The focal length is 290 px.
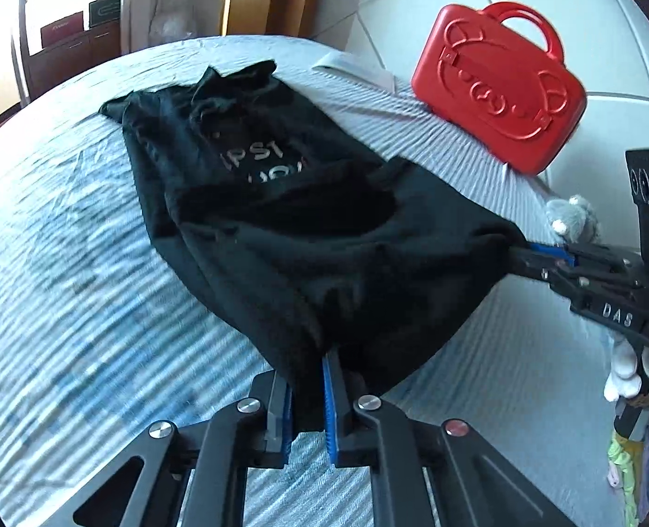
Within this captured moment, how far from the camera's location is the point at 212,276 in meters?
0.141

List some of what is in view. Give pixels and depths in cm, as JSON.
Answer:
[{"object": "black garment", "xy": [289, 220], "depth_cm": 18.6}]

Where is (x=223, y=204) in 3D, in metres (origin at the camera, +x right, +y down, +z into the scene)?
(-0.067, -0.040, 0.180)

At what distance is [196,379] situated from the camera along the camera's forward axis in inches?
5.42

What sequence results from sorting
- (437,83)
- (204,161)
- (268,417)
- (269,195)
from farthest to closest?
(437,83)
(204,161)
(269,195)
(268,417)

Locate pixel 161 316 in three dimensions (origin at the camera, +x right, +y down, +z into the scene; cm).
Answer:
(-9.9, 3.1, 15.2)

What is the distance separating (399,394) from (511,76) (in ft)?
1.551

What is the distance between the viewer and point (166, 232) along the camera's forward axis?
0.175m

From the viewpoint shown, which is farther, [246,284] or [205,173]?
[205,173]

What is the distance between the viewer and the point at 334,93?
1.321 feet

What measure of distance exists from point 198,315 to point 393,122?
37.6cm

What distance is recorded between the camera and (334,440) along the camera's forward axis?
6.6 cm

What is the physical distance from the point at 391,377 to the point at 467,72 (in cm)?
47.9

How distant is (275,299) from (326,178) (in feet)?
0.369

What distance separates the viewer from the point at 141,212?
191mm

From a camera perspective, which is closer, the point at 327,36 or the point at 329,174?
the point at 329,174

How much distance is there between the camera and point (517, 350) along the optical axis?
0.662ft

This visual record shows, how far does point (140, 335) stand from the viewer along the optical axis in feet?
0.464
